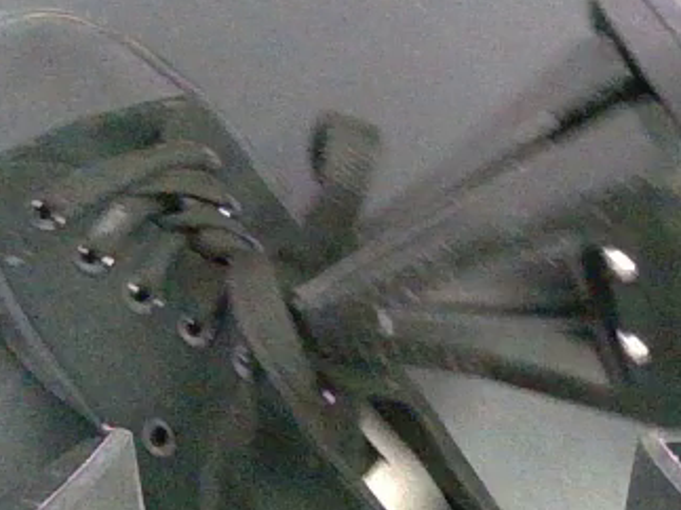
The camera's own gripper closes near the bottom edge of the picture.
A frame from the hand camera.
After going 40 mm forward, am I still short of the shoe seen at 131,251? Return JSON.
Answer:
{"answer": true}
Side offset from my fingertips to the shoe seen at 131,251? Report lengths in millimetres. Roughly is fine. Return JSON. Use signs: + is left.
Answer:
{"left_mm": 62}
